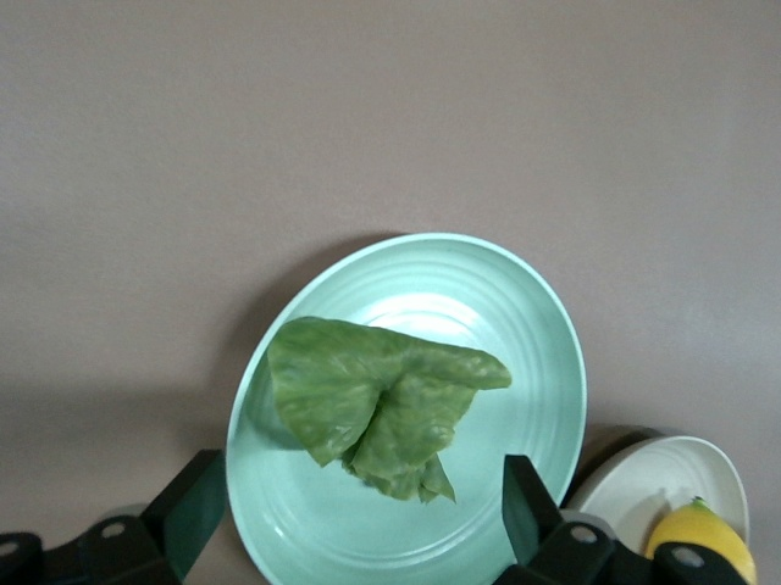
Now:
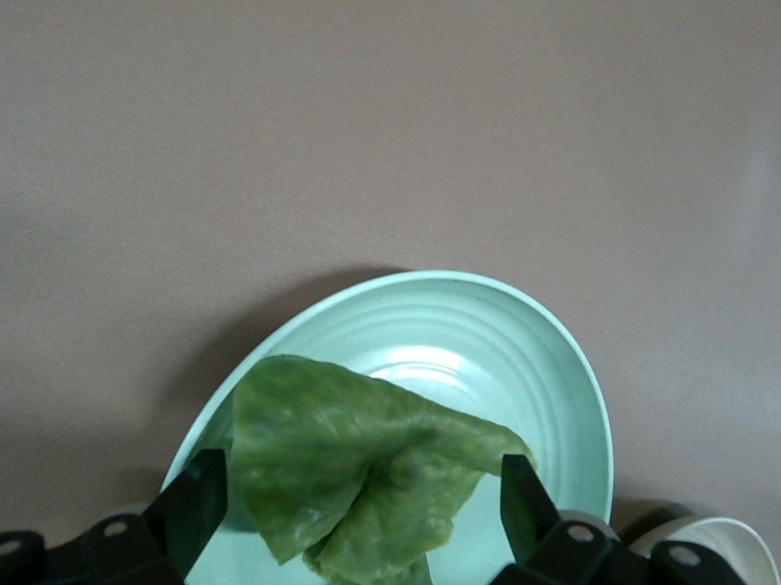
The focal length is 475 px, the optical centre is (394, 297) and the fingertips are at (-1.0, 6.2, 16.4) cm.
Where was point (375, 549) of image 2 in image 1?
[393, 452]
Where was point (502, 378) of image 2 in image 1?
[487, 315]
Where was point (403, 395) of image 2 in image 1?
[394, 336]
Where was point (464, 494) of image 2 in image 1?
[461, 408]
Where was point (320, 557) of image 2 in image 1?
[353, 462]
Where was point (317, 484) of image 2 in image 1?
[340, 408]
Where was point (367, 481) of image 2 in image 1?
[379, 402]
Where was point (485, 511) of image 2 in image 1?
[480, 419]
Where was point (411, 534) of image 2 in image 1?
[420, 440]
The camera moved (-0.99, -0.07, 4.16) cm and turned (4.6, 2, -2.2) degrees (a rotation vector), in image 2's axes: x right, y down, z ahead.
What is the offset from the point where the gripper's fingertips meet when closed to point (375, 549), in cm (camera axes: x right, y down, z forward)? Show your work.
Same point in image 1: (393, 452)
Lens distortion: small
Without the rotation = (393, 452) rotated by (-4.6, -2, 2.2) degrees = (369, 495)
Parallax in y = 495 − 549 = -54 px
Pixels from centre = 495 − 297 = 198 px
Depth = (focal length × move down − pixels from centre × move ahead) ÷ parallax = (475 × (-0.07) − 198 × 4.16) ÷ (-54) = (-33.25 − 823.68) ÷ (-54) = -856.93 ÷ (-54) = 15.9 cm
Right of the camera = (x − centre x) × depth ÷ focal length = (375 − 394) × 15.9 ÷ 475 = -0.6 cm
Down from the camera = (y − centre y) × depth ÷ focal length = (549 − 297) × 15.9 ÷ 475 = 8.4 cm
Offset = (right, down, depth) − fingertips = (-0.6, 8.4, 15.9) − (-1.0, 6.2, 16.4) = (0.4, 2.2, -0.5) cm
Between the fingers? no
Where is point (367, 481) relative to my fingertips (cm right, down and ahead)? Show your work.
Same point in image 1: (379, 402)
Lens distortion: small
Without the rotation = (379, 402) rotated by (-4.6, -2, 2.2) degrees = (357, 442)
Parallax in y = 442 − 481 = -39 px
Pixels from centre = 442 − 297 = 145 px
Depth = (focal length × move down − pixels from centre × move ahead) ÷ parallax = (475 × (-0.07) − 145 × 4.16) ÷ (-39) = (-33.25 − 603.2) ÷ (-39) = -636.45 ÷ (-39) = 16.3 cm
Right of the camera = (x − centre x) × depth ÷ focal length = (367 − 394) × 16.3 ÷ 475 = -0.9 cm
Down from the camera = (y − centre y) × depth ÷ focal length = (481 − 297) × 16.3 ÷ 475 = 6.3 cm
Offset = (right, down, depth) − fingertips = (-0.9, 6.3, 16.3) − (-1.0, 6.2, 16.4) = (0.1, 0.1, -0.1) cm
Between the fingers? yes
